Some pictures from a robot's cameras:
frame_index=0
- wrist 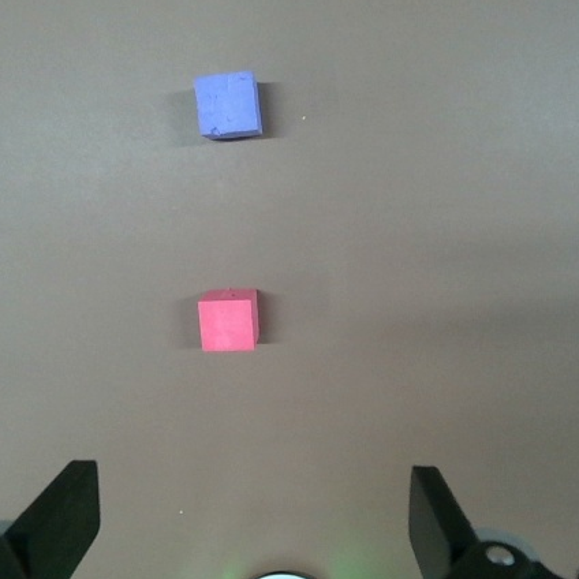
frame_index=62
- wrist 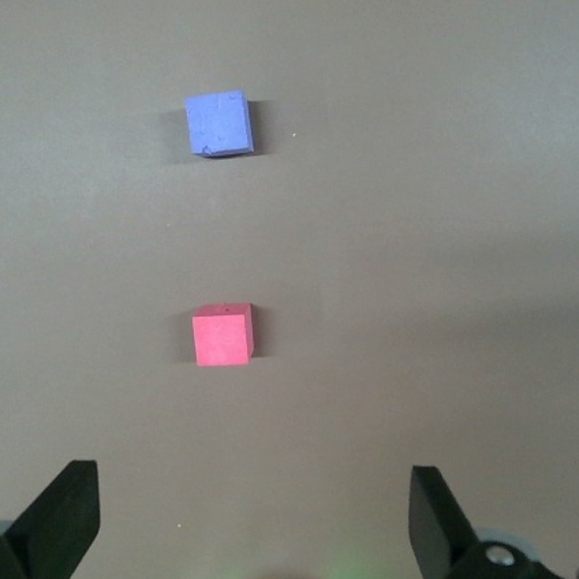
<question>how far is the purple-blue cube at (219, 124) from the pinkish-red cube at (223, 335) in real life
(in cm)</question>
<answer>23.0</answer>
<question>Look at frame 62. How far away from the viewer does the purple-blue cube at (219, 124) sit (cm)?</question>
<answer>56.0</answer>
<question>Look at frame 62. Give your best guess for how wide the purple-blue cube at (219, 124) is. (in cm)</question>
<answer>6.8</answer>
